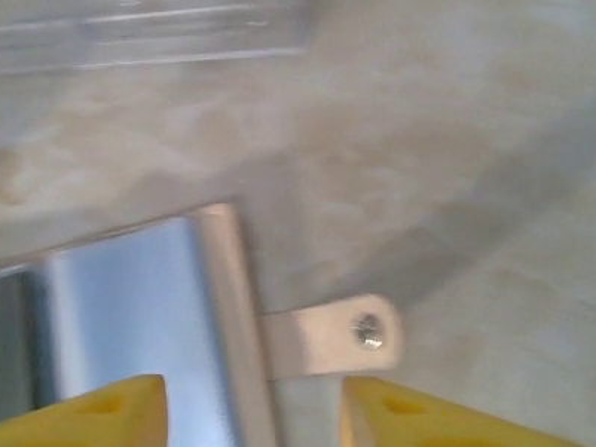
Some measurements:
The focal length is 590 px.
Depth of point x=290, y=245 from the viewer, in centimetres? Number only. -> 21.2
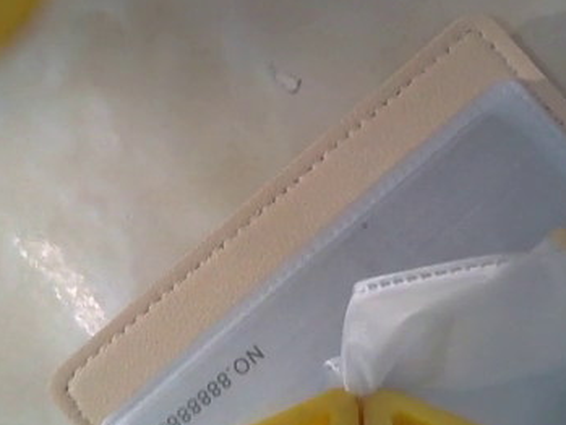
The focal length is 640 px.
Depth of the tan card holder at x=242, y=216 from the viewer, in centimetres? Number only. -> 12.4
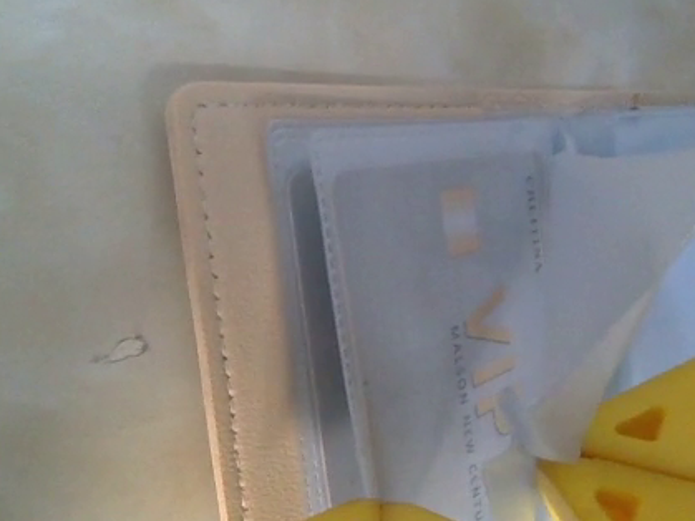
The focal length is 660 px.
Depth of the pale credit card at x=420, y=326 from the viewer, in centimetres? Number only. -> 11.6
